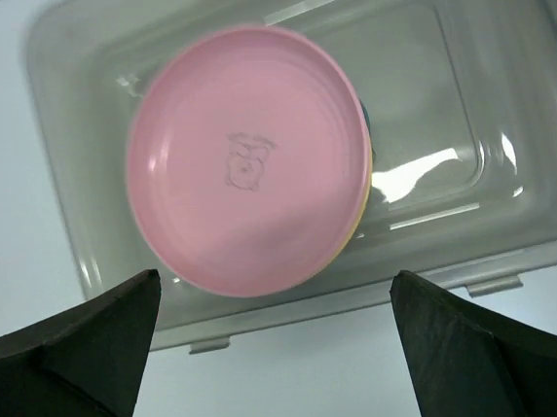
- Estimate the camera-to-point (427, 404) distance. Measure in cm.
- 11.2 centimetres
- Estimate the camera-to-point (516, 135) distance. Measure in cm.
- 32.7 centimetres
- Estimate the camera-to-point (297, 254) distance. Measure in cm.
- 27.9 centimetres
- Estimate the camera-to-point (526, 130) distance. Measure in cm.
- 32.6 centimetres
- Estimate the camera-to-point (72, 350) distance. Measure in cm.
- 8.4 centimetres
